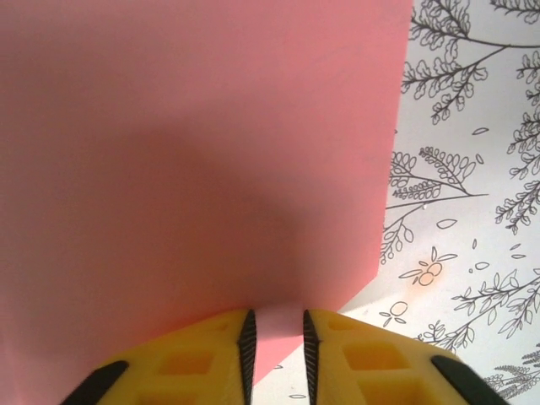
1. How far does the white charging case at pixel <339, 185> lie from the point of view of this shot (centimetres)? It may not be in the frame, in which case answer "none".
none
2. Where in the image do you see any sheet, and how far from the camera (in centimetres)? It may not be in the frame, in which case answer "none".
<194, 152>, 7.4 centimetres
